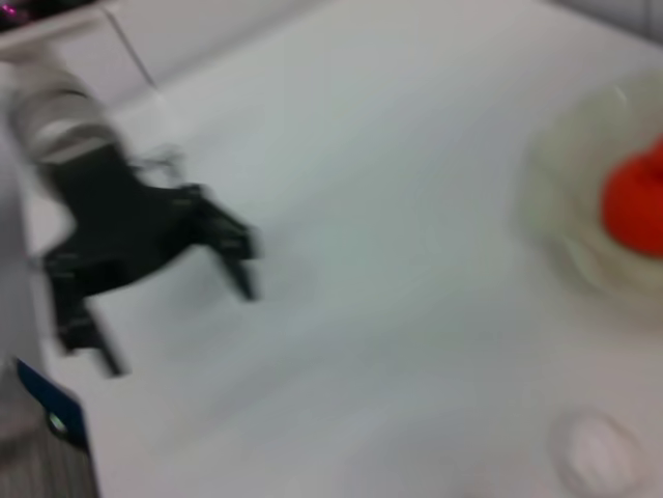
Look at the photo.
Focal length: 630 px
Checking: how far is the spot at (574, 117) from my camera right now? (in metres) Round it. 0.58 m.
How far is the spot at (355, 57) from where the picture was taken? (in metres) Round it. 0.81 m.
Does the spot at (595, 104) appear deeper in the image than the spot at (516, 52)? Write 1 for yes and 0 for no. 0
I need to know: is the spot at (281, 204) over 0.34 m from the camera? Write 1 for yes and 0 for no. 1
